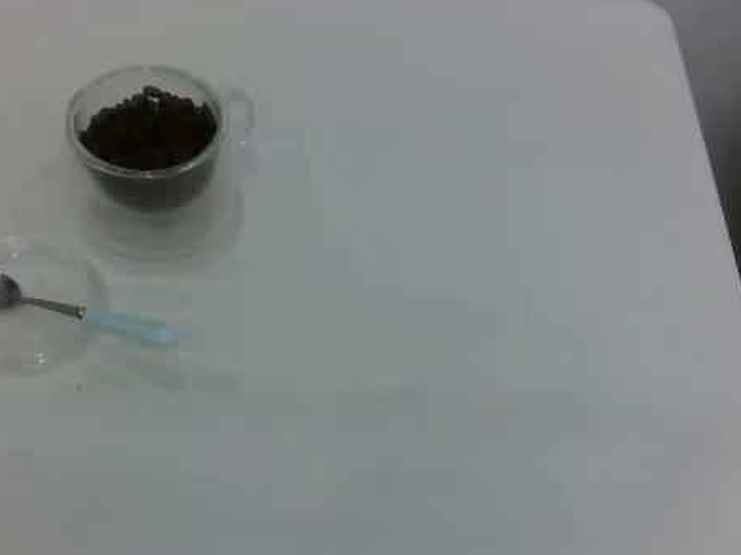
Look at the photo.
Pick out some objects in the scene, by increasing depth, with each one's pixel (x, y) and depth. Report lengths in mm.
1. clear glass cup: [176, 188], 545 mm
2. brown coffee beans: [151, 128], 569 mm

